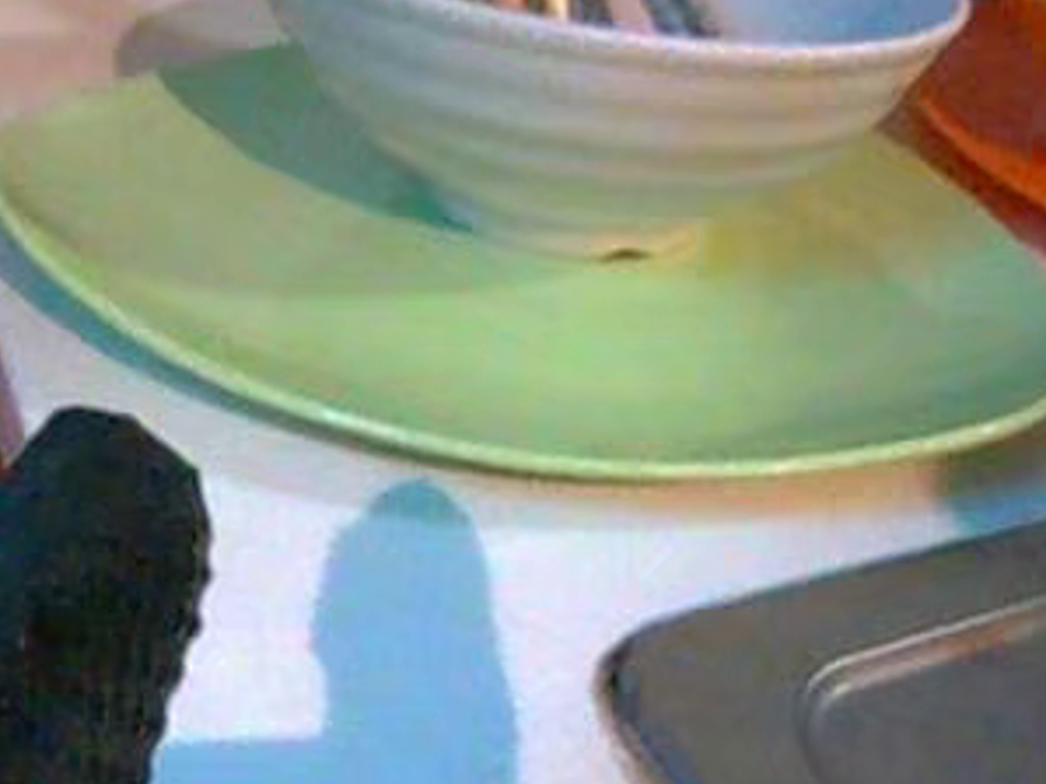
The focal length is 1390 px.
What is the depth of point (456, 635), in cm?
21.1
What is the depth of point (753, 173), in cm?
27.1
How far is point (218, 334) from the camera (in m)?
0.256
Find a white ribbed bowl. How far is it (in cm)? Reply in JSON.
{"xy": [564, 138], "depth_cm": 25.5}
